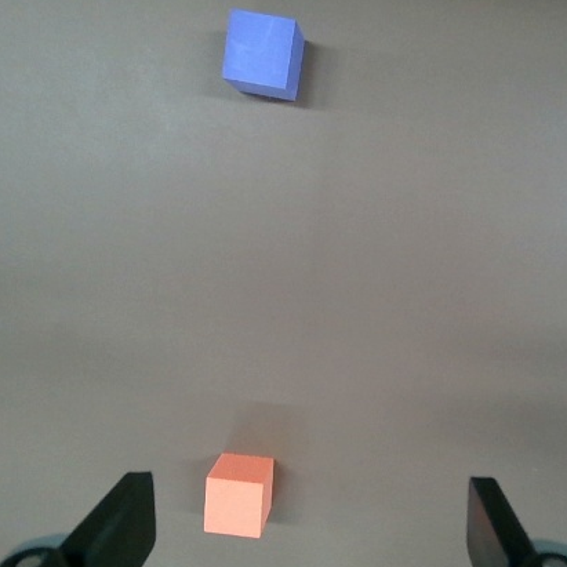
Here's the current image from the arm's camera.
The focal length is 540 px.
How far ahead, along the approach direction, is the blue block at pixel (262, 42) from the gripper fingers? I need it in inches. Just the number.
13.5
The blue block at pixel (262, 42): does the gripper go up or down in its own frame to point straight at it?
up
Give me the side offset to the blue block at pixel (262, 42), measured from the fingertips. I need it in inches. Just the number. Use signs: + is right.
-2.6
